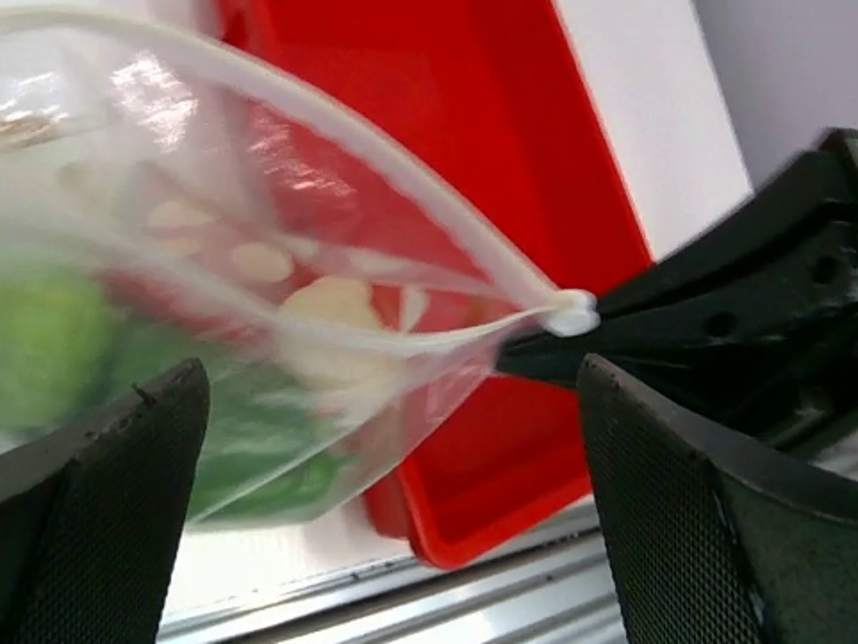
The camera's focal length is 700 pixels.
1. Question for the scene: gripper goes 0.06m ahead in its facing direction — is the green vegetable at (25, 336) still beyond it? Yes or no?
Yes.
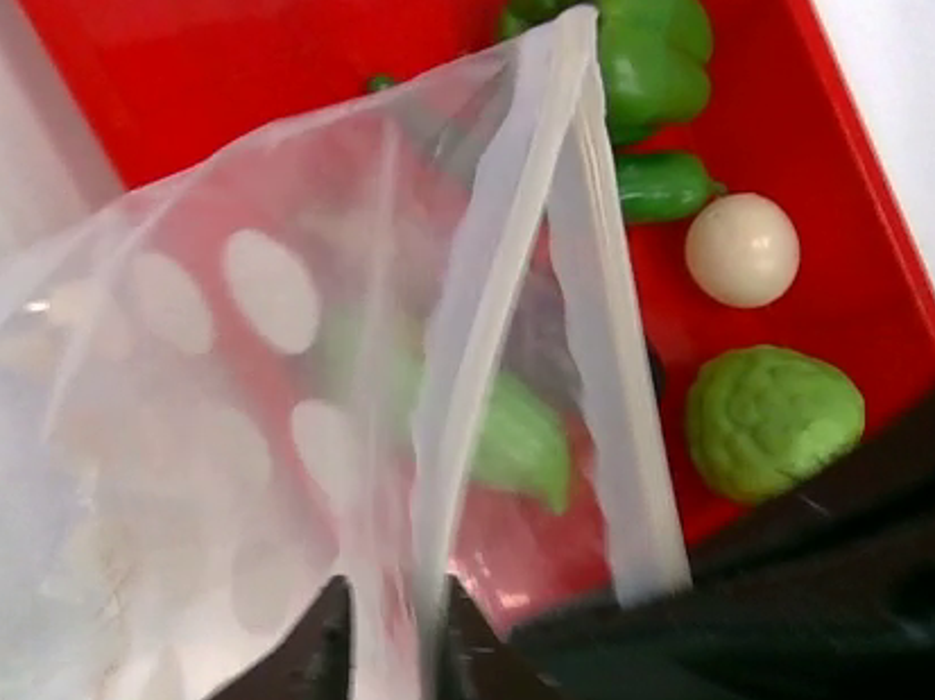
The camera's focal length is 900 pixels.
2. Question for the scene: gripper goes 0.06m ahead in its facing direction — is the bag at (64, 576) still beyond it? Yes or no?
Yes.
